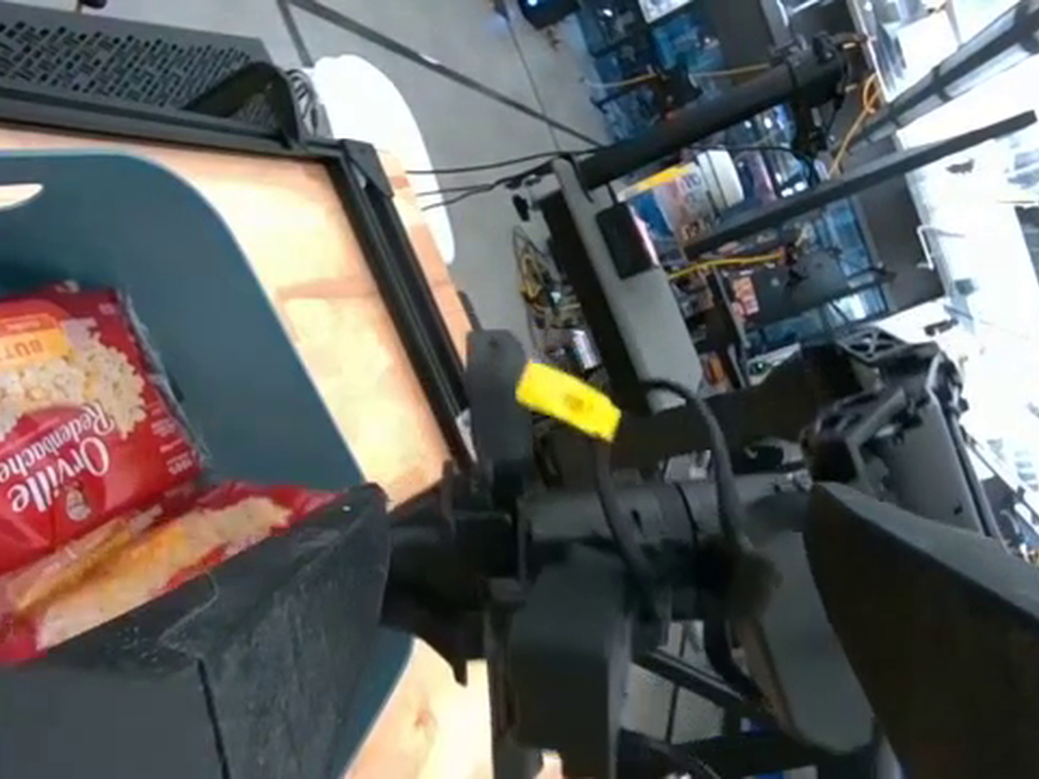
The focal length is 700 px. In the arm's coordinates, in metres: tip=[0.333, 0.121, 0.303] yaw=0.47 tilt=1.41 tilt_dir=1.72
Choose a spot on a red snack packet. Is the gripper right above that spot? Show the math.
Red snack packet: at (16, 436)
Spot straight below the gripper: left of the image
Offset right in the image ≈ -0.009 m, after correcting for the viewing angle (in raw pixels, the point is right of the landing spot)
Offset up in the image ≈ 0.132 m
Image right, in the arm's axes = (cos(yaw), sin(yaw)) = (cos(0.47), sin(0.47)) = (0.892, 0.453)
Image up, in the arm's axes = (-sin(yaw), cos(yaw)) = (-0.453, 0.892)
Move = offset right × image right + offset up × image up = -0.009 × (0.892, 0.453) + 0.132 × (-0.453, 0.892) = (-0.068, 0.114) m
New position = tip + move = (0.333, 0.121) + (-0.068, 0.114) = (0.265, 0.235) m
Length of the move = √((-0.068)² + 0.114²) = 0.133 m
Lined up (within 0.02 m)? 0.133 ≥ 0.02, so no
